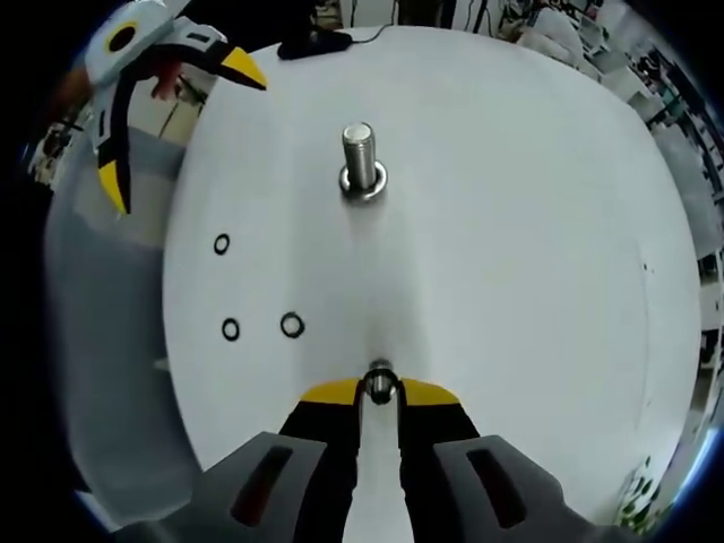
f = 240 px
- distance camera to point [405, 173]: 7 inches
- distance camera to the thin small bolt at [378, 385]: 5 inches
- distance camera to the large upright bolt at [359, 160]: 5 inches
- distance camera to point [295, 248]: 7 inches
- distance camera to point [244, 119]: 8 inches
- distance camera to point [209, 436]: 6 inches
